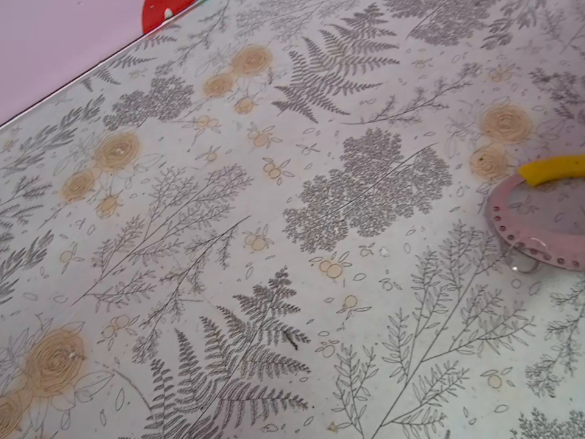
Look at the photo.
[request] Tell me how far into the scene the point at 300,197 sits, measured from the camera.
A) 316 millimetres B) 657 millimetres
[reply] A)
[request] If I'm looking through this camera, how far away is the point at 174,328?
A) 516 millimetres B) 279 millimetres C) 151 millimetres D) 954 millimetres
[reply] B)
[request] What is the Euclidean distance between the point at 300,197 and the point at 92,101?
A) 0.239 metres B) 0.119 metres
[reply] A)
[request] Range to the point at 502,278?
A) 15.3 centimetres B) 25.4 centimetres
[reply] B)
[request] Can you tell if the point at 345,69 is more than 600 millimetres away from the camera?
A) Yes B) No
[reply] B)
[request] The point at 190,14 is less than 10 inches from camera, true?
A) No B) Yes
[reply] A)
